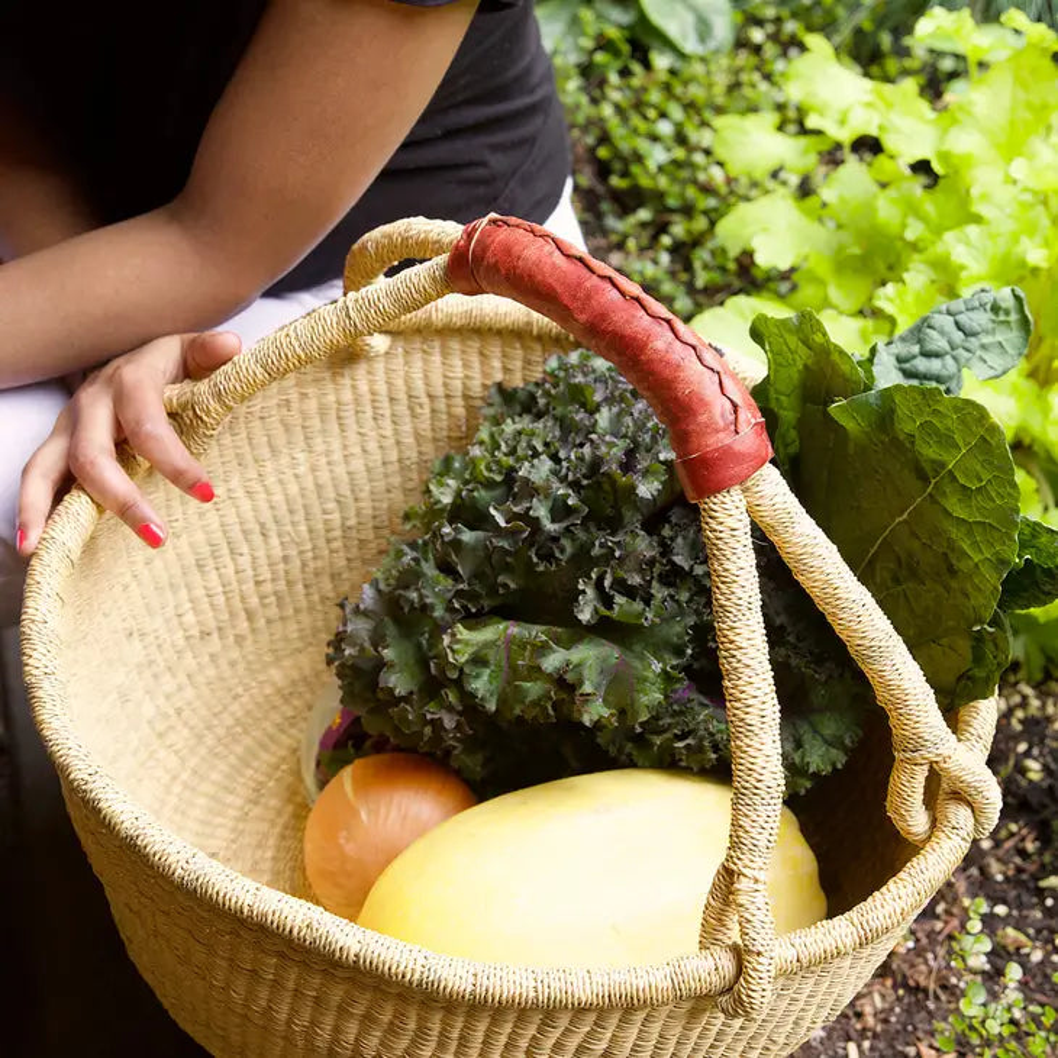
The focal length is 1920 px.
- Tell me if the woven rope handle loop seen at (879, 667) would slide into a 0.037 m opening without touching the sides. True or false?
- true
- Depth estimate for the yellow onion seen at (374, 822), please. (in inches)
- ~37.2 in
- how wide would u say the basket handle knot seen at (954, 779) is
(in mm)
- ~46 mm
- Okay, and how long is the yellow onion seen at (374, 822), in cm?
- ~8.7 cm
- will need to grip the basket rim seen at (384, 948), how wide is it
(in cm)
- ~35.5 cm
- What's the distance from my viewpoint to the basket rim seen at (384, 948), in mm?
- ~730 mm
